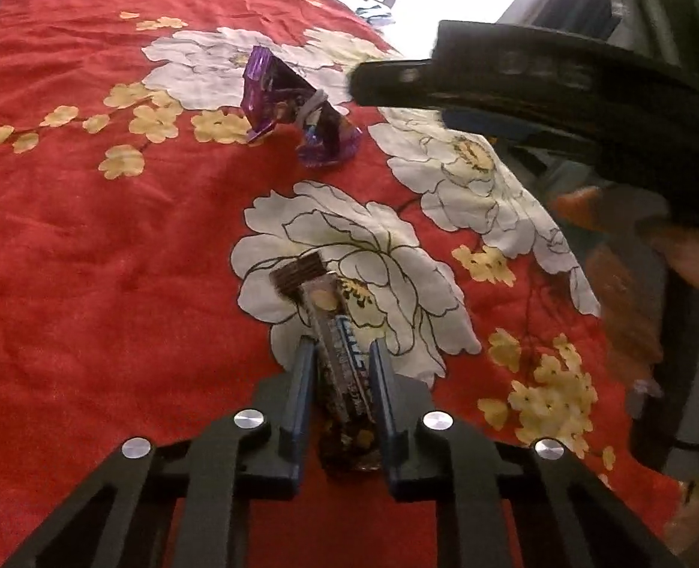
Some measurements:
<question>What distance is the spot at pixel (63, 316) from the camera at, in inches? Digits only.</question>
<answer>3.6</answer>
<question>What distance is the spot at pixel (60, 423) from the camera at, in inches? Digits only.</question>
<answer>3.0</answer>
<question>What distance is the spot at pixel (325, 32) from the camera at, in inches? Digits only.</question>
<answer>12.8</answer>
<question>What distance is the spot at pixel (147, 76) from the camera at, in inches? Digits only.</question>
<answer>6.8</answer>
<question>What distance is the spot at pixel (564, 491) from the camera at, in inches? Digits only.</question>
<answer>2.1</answer>
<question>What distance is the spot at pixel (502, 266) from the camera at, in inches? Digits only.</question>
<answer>8.2</answer>
